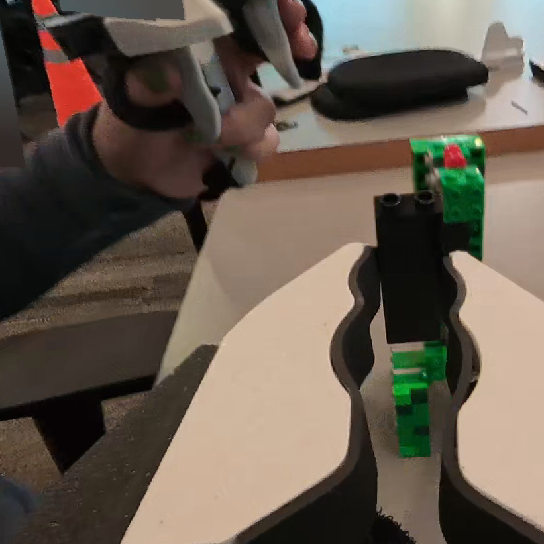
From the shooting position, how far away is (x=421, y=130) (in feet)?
1.80

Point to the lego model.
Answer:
[450,196]

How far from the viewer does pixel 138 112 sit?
10.20 inches

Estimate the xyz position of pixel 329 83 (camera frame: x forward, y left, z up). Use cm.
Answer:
(63.0, -7.6, 22.1)

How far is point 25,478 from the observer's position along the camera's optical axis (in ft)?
4.08

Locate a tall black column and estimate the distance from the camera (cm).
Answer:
(406, 279), 13.2 cm

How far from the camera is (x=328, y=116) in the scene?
0.63m

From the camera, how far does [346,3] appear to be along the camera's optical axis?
1268mm

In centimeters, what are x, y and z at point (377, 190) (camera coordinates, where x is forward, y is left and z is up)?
(52.3, -11.0, 8.3)

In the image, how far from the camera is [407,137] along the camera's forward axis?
538mm

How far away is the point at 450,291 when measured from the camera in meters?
0.11

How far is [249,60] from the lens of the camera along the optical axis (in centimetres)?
28.5
